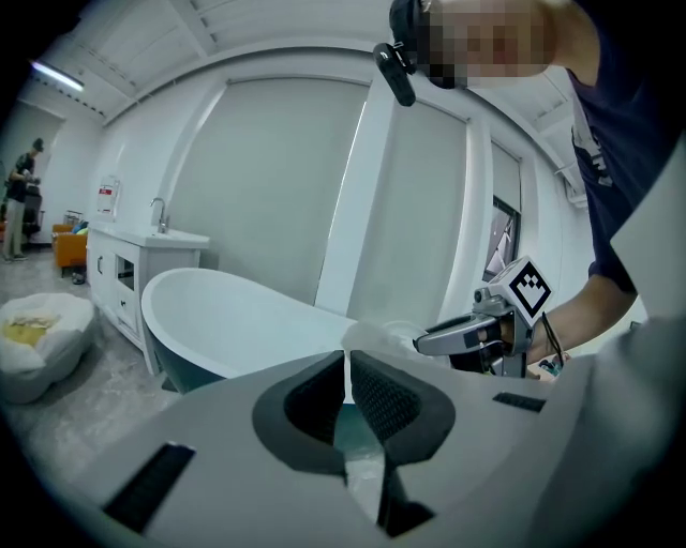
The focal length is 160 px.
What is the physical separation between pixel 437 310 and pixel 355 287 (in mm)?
695

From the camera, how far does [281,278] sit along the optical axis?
3.516 ft

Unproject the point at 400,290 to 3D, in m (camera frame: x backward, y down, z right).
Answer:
(-1.126, 0.122, 0.403)

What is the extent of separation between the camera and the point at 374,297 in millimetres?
1120

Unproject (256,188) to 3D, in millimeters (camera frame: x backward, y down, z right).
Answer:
(-1010, -616, -635)

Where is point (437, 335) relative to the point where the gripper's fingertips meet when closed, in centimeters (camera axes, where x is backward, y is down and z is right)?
(-6.6, 2.3, 10.7)

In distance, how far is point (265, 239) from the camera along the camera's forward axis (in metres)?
1.045

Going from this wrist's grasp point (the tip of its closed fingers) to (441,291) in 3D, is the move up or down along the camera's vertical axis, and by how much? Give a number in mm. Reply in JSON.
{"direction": "down", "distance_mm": 87}

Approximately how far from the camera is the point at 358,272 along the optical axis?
3.601ft

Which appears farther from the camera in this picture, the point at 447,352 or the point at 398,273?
the point at 398,273

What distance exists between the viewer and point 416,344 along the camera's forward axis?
185mm

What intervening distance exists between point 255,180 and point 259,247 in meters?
0.511

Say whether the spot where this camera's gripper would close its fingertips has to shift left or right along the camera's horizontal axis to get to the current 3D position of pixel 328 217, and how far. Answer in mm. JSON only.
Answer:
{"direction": "left", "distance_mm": 115}

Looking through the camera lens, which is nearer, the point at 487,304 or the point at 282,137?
the point at 487,304

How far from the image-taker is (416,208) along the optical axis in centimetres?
107.6

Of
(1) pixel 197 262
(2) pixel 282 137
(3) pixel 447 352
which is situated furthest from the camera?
(2) pixel 282 137

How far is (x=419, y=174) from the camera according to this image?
105.3 cm

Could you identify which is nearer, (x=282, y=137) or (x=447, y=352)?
(x=447, y=352)

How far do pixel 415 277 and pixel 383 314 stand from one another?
355 millimetres

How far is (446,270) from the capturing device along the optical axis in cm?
113.0

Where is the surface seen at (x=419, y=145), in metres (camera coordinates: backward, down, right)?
(-1.029, -1.039, 0.605)

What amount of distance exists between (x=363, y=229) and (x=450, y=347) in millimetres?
861

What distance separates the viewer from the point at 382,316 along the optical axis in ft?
3.734

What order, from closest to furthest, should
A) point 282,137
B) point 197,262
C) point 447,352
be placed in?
point 447,352, point 197,262, point 282,137

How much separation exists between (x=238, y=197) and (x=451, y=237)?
1.644 m

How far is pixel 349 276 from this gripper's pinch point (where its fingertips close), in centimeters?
85.6

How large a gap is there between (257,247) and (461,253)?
4.978ft
